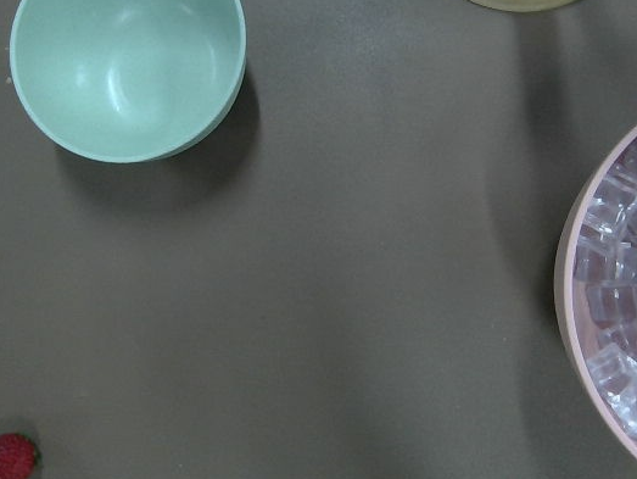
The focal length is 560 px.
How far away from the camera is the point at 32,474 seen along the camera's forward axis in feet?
1.191

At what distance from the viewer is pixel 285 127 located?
357 millimetres

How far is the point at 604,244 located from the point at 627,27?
150 millimetres

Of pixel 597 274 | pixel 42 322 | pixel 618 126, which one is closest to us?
pixel 597 274

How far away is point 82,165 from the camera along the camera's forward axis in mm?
368

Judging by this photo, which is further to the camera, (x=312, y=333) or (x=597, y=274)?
(x=312, y=333)

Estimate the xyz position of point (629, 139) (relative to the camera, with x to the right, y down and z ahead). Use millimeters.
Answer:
(135, -44, 242)

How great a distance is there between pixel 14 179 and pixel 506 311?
1.067ft

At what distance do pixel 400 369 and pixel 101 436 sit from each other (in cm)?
19.1

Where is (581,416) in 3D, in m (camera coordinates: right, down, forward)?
(0.155, 0.104, 0.334)

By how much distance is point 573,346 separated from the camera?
0.797 feet

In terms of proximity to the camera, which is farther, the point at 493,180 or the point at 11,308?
the point at 11,308

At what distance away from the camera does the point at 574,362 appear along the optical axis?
9.78 inches

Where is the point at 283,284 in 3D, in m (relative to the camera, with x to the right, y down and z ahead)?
(-0.022, 0.028, 0.353)

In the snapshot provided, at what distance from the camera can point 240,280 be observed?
0.356 metres

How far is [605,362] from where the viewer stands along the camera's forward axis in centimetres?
29.0

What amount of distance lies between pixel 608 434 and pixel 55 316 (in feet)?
1.138

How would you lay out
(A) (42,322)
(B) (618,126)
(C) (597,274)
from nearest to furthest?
(C) (597,274) < (B) (618,126) < (A) (42,322)

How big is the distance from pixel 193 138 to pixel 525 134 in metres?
0.200

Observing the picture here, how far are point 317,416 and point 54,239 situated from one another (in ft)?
0.665

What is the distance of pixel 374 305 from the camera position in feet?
1.141

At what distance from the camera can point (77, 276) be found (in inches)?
14.38

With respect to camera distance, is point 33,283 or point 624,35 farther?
point 33,283
